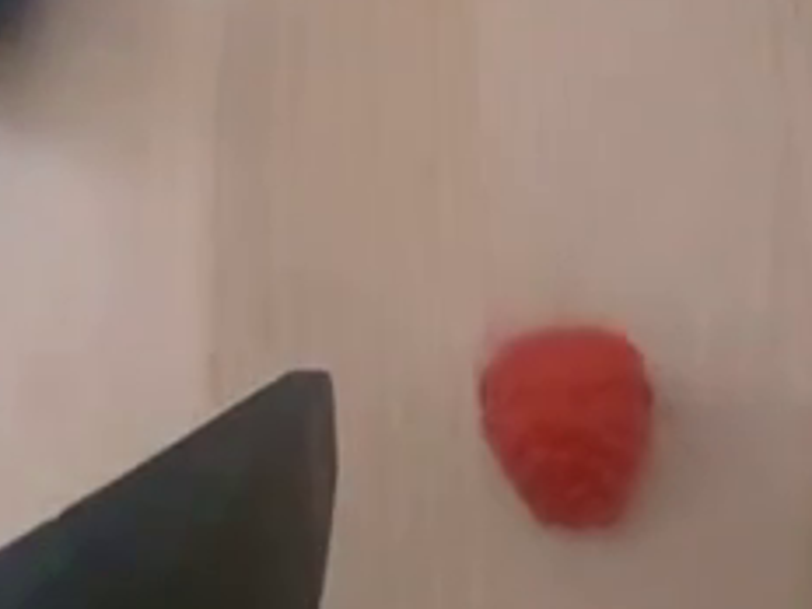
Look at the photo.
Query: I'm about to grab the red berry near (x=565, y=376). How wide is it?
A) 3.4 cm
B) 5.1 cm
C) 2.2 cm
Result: C
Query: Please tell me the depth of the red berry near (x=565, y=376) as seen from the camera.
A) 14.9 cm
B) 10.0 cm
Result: A
